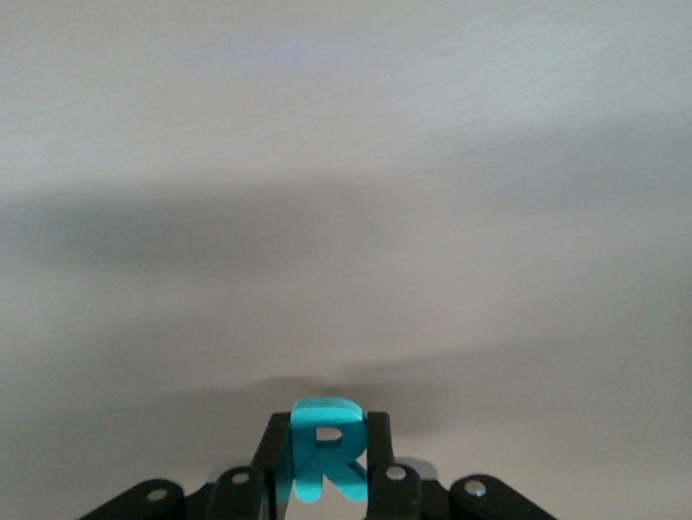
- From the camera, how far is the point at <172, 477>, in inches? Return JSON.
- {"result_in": 7.5}
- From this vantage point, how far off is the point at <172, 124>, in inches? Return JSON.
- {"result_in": 6.3}
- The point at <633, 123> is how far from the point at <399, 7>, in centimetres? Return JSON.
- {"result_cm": 9.3}
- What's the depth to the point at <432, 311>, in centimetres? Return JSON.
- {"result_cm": 17.8}
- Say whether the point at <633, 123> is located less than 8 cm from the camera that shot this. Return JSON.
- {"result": false}
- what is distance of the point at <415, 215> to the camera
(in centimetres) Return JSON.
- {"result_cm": 16.9}
